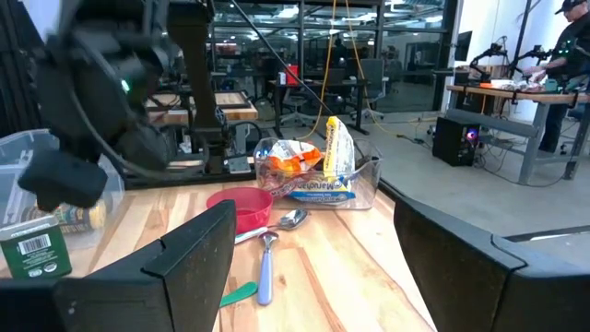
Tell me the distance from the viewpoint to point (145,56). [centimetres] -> 27.8 cm
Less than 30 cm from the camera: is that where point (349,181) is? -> no
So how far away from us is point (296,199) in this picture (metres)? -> 0.613 m
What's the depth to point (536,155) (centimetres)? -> 273.3 cm
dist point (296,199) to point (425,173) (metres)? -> 2.770 m
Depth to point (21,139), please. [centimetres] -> 54.0 cm
